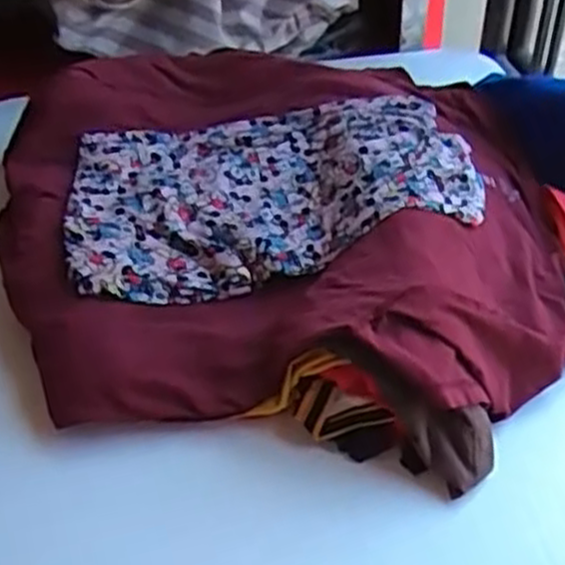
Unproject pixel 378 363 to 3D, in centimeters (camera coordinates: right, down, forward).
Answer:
(7.4, 6.2, 61.1)

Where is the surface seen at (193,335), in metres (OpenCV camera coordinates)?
(-0.077, 0.046, 0.688)

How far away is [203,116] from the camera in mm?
943

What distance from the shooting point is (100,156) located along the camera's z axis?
33.74 inches

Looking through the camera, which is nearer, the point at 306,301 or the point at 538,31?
the point at 306,301

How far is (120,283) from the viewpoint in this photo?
2.300 ft

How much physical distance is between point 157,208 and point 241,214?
0.082m

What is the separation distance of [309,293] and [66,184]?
12.17 inches

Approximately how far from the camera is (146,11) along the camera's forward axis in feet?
3.712

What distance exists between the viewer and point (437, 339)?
0.626 m

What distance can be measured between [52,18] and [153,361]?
2.122ft

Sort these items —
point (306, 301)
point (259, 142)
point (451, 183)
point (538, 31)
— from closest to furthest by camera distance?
point (306, 301) < point (451, 183) < point (259, 142) < point (538, 31)

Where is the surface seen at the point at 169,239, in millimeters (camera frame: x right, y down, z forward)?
(-107, -41, 755)

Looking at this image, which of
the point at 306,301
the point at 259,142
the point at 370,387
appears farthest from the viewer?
the point at 259,142

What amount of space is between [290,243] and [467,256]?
16.3cm

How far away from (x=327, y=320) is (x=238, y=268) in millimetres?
131

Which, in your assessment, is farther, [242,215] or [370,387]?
[242,215]

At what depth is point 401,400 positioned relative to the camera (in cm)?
60.9

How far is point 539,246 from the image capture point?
0.776 m

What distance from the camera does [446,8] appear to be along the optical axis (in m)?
1.638

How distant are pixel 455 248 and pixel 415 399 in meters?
0.177

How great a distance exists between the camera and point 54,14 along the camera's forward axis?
109.8 cm

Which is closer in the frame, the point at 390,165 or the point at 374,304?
the point at 374,304
